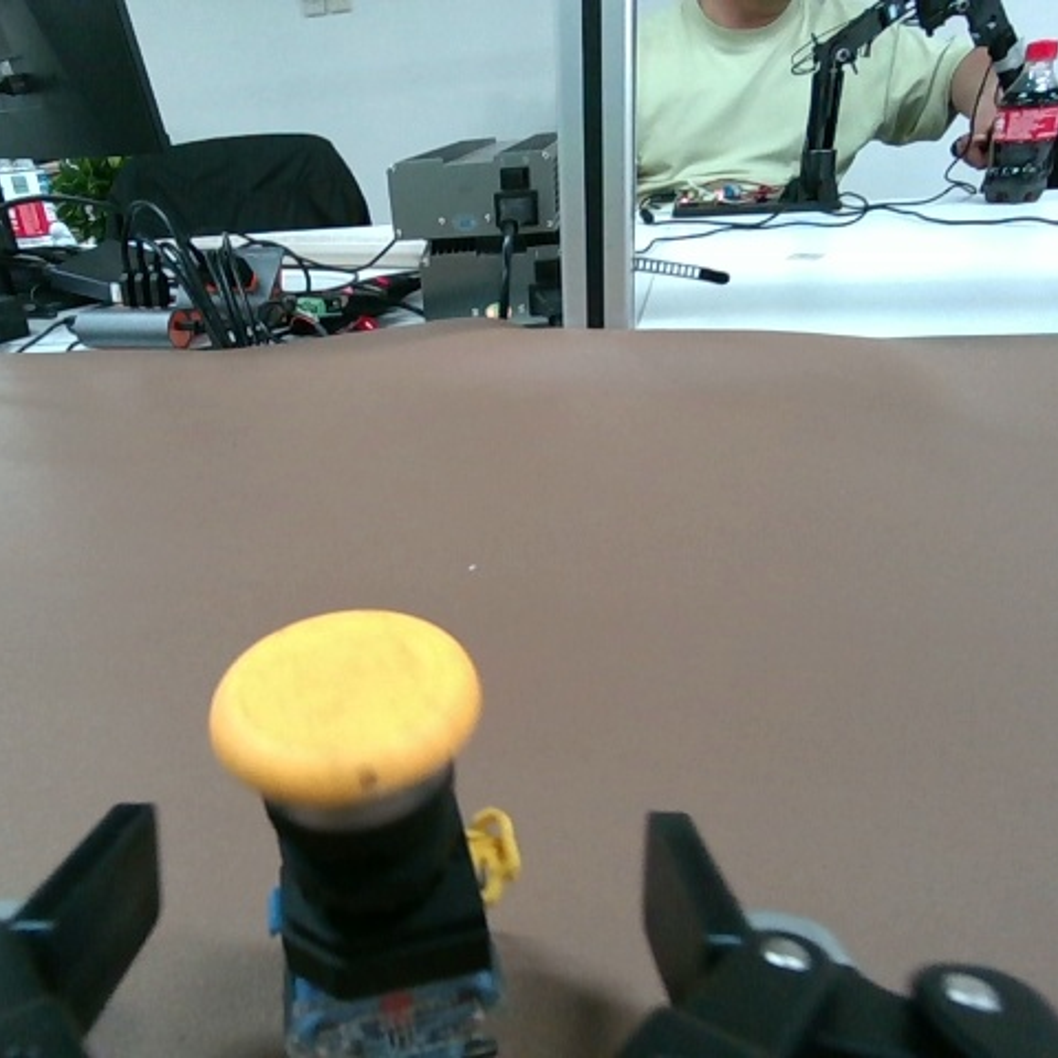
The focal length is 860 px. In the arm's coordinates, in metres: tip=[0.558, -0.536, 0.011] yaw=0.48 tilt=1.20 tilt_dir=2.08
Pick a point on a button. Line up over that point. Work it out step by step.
Button: at (347, 704)
Where the gripper would land: (412, 921)
Error right in the picture ≈ 0.000 m
Error up in the picture ≈ -0.027 m, after correcting for the viewing angle (in raw pixels, the point is above the landing spot)
Picture right, in the arm's axes = (cos(yaw), sin(yaw)) = (cos(0.48), sin(0.48)) = (0.887, 0.462)
Picture up, in the arm's axes = (-sin(yaw), cos(yaw)) = (-0.462, 0.887)
Move = error right × picture right + error up × picture up = 0.000 × (0.887, 0.462) + (-0.027) × (-0.462, 0.887) = (0.012, -0.024) m
Goal = tip + move = (0.558, -0.536) + (0.012, -0.024) = (0.570, -0.560) m
Length of the move = √(0.012² + (-0.024)²) = 0.027 m
Lined up before the move (within 0.02 m)? 0.027 ≥ 0.02, so no
